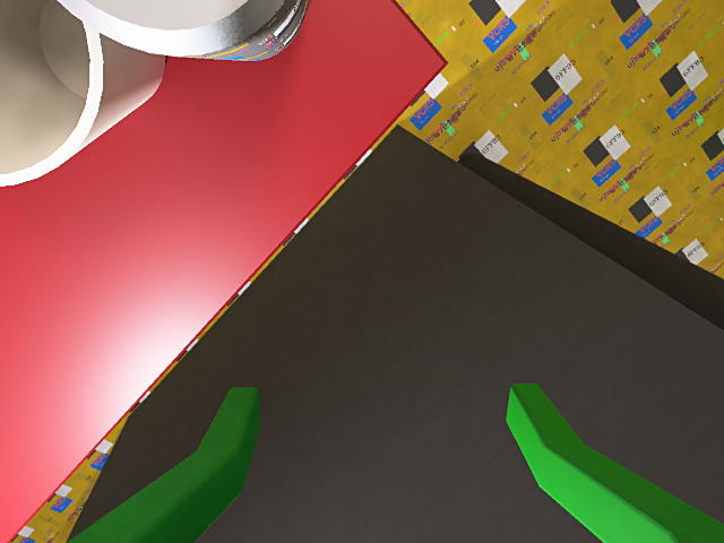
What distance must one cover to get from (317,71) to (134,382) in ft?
0.675

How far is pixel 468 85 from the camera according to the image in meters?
1.099

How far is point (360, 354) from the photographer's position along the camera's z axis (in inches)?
21.25

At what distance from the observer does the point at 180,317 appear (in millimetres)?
252

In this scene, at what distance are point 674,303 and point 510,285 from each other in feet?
0.468

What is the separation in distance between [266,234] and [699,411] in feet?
0.809

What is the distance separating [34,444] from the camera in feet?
0.907

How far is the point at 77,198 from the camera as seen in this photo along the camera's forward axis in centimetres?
21.9

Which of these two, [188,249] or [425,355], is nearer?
[188,249]

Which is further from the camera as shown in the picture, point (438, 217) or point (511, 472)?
point (438, 217)

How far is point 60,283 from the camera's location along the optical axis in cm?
23.6

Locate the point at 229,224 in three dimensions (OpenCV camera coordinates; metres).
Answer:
(-0.070, -0.025, 0.233)

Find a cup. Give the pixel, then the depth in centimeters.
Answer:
[60,86], 19.1 centimeters

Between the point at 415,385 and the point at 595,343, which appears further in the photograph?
the point at 415,385

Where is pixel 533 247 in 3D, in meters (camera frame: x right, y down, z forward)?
(0.161, -0.023, 0.420)

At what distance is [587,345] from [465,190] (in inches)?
13.09

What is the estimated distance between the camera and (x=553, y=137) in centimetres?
117.9

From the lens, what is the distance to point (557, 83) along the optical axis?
112.1 cm
